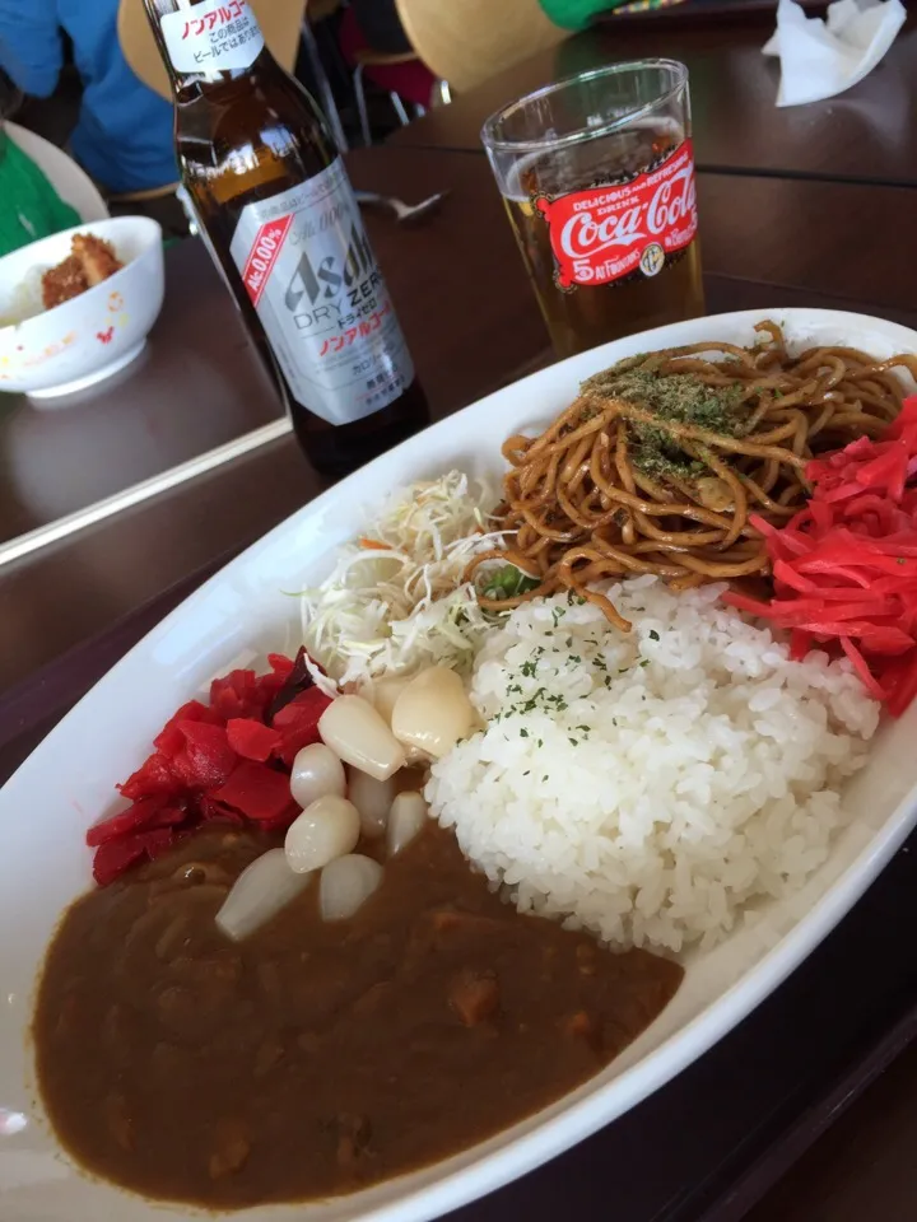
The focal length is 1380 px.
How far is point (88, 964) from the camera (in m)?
0.369
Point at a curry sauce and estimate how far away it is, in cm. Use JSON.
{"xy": [315, 1027], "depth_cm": 33.6}
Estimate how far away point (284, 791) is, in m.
0.395
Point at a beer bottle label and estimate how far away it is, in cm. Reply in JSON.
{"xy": [324, 298], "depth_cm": 44.3}
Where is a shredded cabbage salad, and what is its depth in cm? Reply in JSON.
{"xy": [405, 586], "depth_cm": 44.3}
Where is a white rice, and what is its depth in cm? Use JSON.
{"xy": [648, 765], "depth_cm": 35.7}
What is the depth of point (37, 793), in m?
0.394
